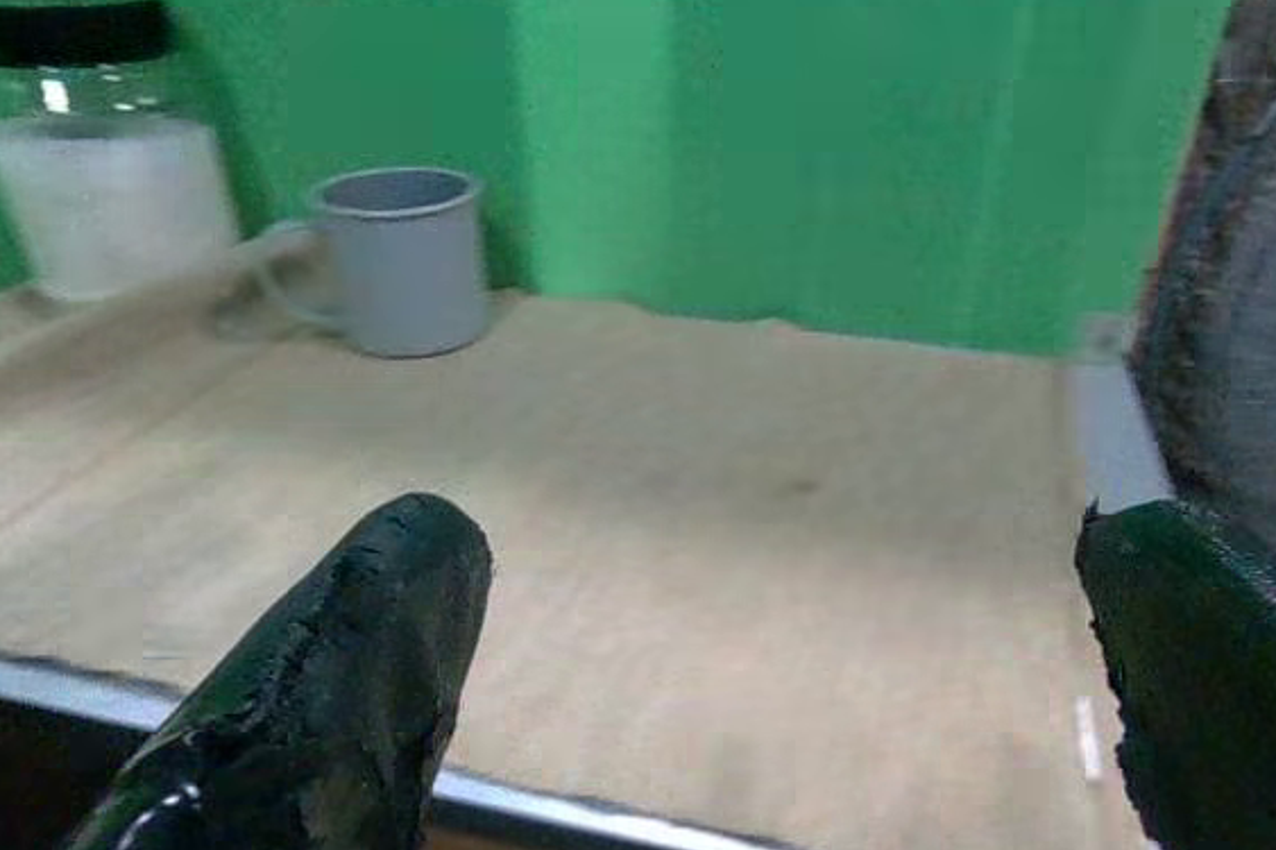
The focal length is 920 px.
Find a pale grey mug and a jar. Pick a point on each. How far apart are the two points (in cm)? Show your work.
Pale grey mug: pixel (397, 227), depth ≈ 45.8 cm
Jar: pixel (112, 173), depth ≈ 48.7 cm
Offset in the image plane ≈ 16.7 cm
Depth offset = 48.7 - 45.8 = 2.9 cm
Total distance = √(offset in the image plane² + depth offset²) = √(16.7² + 2.9²) = 16.9 cm
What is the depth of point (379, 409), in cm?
44.5
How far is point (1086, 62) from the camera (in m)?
0.43
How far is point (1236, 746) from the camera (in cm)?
7.3
